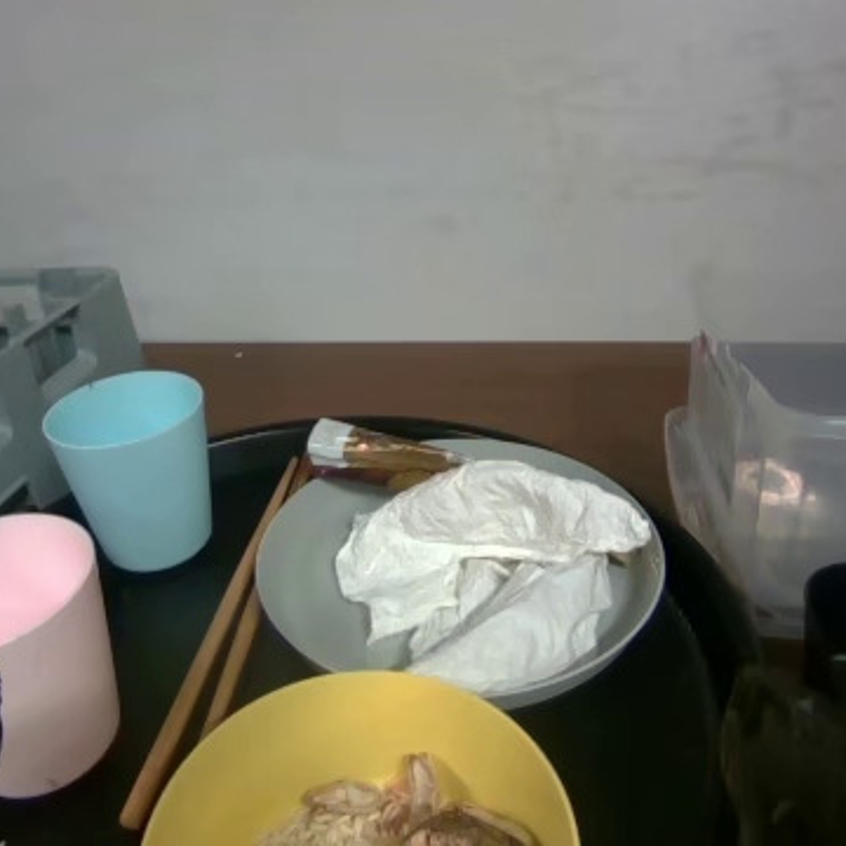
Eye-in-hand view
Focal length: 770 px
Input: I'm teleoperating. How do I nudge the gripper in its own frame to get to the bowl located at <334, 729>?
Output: Left by 0.9 cm, down by 13.6 cm, forward by 12.4 cm.
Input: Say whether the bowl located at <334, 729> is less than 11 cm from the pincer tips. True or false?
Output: False.
